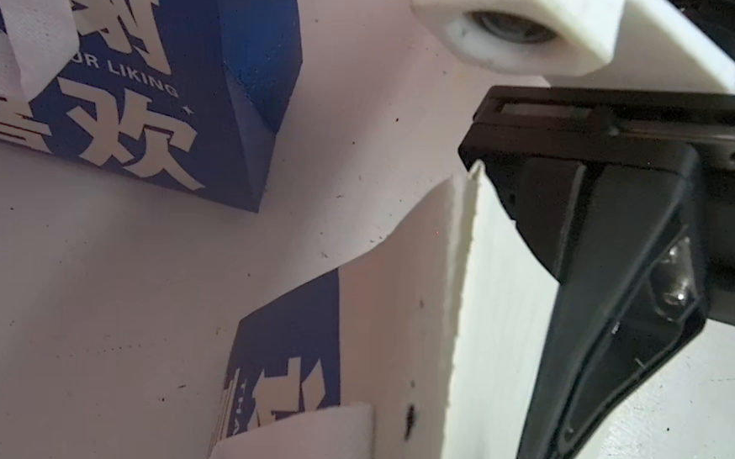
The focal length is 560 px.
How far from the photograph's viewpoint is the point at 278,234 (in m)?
0.369

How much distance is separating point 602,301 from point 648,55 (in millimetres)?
56

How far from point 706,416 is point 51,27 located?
1.370ft

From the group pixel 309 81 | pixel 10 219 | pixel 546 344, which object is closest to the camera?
pixel 546 344

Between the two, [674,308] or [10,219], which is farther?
[10,219]

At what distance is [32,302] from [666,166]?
0.338 metres

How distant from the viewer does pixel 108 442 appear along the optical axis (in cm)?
32.2

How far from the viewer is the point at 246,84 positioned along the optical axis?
0.923 ft

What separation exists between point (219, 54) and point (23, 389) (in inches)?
8.46

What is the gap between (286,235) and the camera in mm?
368

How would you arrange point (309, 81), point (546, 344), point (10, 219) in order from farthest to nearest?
point (309, 81), point (10, 219), point (546, 344)

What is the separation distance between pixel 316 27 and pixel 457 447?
374mm

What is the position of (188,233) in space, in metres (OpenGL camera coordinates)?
(-0.109, -0.001, -0.362)

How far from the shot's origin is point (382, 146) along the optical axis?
39.6cm

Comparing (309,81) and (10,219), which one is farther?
(309,81)

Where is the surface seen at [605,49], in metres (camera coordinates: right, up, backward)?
(0.043, 0.030, -0.097)

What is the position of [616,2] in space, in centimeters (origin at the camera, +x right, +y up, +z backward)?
(4.5, 3.8, -9.7)

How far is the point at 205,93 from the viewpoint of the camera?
258 mm

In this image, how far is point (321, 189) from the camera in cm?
38.1

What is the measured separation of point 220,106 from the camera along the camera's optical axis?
26.3cm

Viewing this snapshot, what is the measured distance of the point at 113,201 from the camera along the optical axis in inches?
14.33

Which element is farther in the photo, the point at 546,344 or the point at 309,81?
the point at 309,81

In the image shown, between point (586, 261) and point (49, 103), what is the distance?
0.889ft
